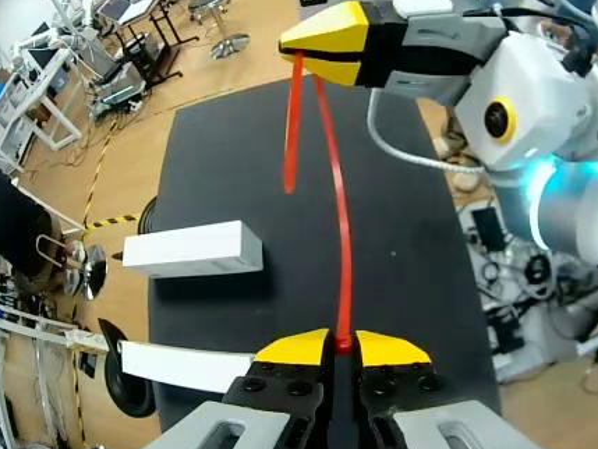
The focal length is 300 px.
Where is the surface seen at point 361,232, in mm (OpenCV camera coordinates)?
(120, 15, 560)

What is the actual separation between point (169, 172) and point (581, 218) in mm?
835

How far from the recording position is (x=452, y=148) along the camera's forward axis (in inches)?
51.90

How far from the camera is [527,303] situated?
92.5 cm

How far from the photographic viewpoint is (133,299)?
5.085 feet

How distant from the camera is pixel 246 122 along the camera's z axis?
73.9 cm

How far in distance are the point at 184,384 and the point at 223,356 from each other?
95 millimetres

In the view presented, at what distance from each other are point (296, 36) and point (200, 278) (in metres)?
0.551

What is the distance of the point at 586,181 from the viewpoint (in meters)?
0.172

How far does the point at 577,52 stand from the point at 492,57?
0.057 meters

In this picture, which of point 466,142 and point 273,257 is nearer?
point 273,257

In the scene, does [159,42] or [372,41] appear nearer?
[372,41]

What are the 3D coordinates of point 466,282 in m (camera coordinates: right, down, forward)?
(0.304, 0.113, 0.477)

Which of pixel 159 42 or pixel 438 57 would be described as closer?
pixel 438 57

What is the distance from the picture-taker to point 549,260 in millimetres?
879

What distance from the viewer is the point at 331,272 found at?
544 mm

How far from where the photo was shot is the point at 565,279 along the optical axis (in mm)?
839

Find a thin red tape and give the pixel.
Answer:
[343, 223]
